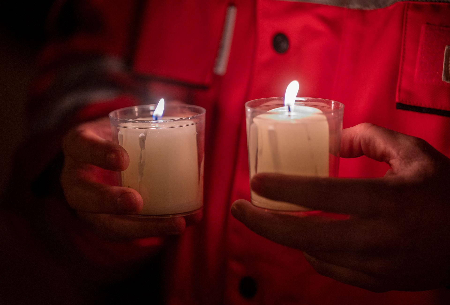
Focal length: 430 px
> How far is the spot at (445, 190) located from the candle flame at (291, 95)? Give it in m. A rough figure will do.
0.10
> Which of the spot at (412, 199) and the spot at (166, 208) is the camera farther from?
spot at (166, 208)
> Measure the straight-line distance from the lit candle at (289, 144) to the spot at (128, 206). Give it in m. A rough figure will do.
0.11
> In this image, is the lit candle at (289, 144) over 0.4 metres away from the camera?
No
